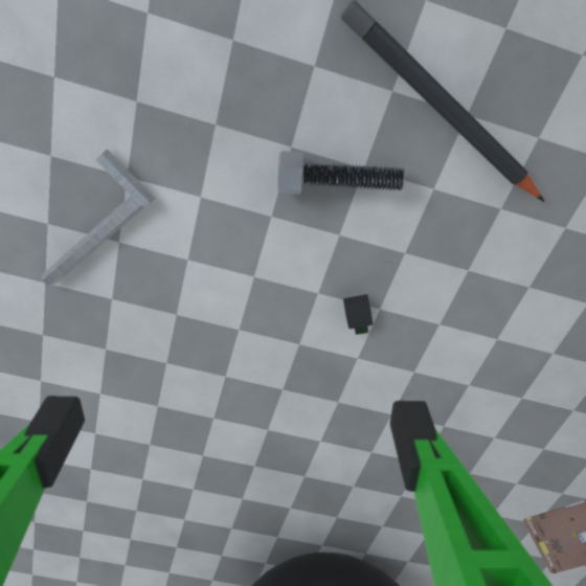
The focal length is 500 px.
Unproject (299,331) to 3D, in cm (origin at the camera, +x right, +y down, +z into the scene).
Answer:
(0.4, 2.4, 31.2)

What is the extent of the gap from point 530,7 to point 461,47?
0.032m

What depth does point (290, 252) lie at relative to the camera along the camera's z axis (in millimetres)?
284

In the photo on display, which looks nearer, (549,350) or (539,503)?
(549,350)

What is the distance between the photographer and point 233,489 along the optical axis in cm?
38.8

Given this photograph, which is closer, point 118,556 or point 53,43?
point 53,43

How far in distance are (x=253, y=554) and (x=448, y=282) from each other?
295mm

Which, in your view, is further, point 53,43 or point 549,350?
point 549,350

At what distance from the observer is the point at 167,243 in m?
0.282

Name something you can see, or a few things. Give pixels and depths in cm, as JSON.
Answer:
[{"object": "pen", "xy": [436, 95], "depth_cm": 23.2}, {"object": "plug", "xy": [358, 313], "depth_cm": 29.4}, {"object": "card", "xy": [560, 536], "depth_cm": 41.2}, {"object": "bolt", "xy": [335, 175], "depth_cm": 24.7}, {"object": "hex key", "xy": [107, 224], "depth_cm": 26.8}]

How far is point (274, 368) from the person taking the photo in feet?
1.073

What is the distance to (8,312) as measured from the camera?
0.307 m

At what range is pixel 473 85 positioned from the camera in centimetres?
23.8

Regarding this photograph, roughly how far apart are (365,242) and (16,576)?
0.438m

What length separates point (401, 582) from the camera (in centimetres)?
44.9

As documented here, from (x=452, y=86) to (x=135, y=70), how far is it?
150 mm

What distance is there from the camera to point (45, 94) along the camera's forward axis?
24.3 centimetres

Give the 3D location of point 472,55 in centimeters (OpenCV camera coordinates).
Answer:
(8.3, -10.9, 23.2)
